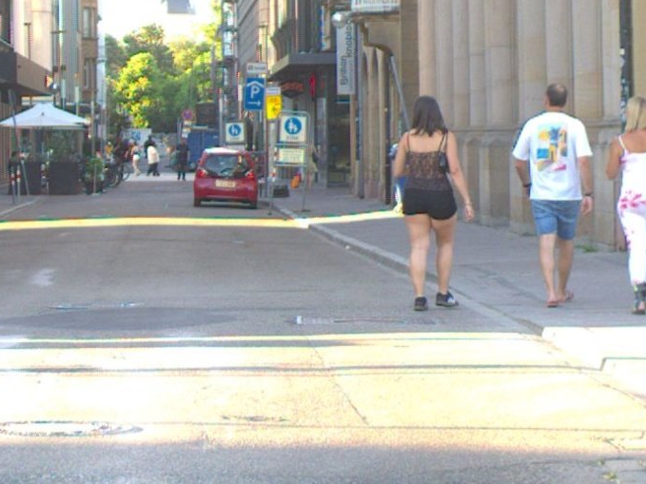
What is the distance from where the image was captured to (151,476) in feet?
44.9

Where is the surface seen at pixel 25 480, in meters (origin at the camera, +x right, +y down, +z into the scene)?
(-1.24, 0.99, 13.57)

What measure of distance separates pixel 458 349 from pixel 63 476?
757 centimetres

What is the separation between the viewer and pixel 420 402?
1718cm

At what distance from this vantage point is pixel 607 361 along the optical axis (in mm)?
20147

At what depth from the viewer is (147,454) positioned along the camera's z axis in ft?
47.3

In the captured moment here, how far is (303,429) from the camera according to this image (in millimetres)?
15671

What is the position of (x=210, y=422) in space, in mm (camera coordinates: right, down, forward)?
(-543, 863, 15715)

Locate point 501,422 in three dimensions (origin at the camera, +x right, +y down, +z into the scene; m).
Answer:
(0.88, 0.88, 16.13)

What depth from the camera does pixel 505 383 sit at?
18345 mm

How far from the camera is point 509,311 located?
83.3 ft

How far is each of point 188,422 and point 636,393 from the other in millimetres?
2993

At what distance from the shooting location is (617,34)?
1543 inches

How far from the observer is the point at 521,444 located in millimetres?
15280
